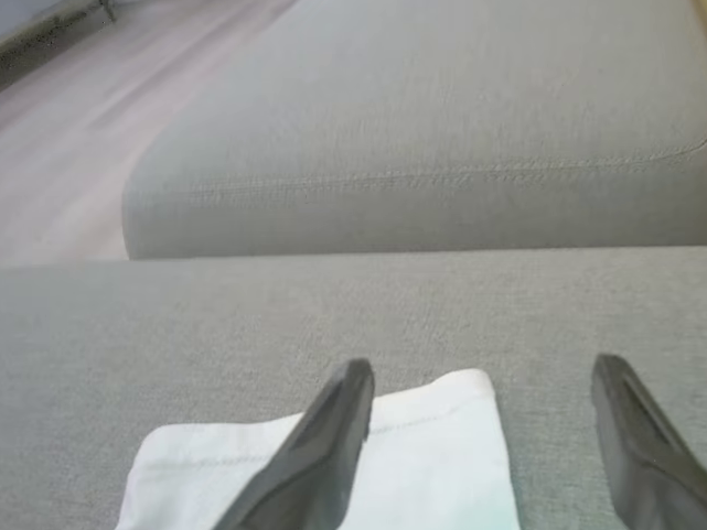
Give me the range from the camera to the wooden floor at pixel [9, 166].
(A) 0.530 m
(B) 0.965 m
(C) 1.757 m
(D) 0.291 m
(C) 1.757 m
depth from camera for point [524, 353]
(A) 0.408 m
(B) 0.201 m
(B) 0.201 m
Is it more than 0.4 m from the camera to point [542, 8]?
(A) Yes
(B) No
(A) Yes
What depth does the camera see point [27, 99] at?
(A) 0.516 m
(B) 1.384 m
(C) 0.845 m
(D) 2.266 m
(D) 2.266 m
